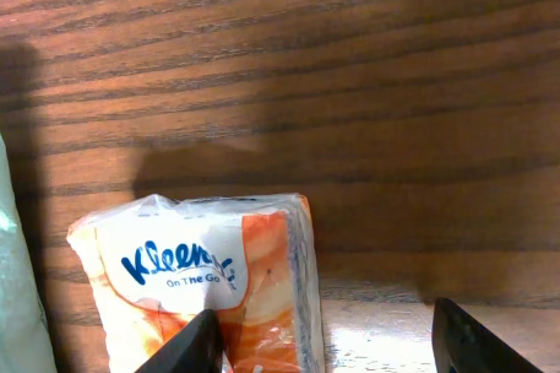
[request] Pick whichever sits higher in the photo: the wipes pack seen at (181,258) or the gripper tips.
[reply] the wipes pack seen at (181,258)
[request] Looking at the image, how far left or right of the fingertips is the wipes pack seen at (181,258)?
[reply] 31 millimeters to the left
